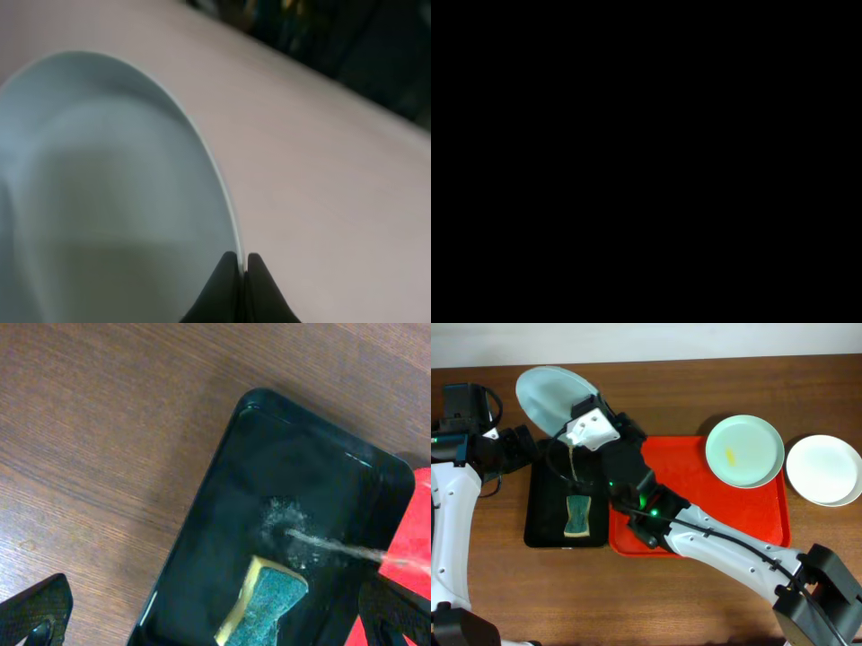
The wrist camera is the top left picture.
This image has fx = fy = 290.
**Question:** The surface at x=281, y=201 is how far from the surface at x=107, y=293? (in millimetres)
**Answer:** Around 342 mm.

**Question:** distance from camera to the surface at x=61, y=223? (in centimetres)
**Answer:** Around 15.0 cm.

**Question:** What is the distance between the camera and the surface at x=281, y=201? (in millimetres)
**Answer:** Around 452 mm.

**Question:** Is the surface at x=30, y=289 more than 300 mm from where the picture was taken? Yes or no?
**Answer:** No.

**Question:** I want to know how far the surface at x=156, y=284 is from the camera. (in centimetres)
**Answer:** Around 13.3 cm.

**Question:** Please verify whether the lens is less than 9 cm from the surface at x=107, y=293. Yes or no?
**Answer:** No.

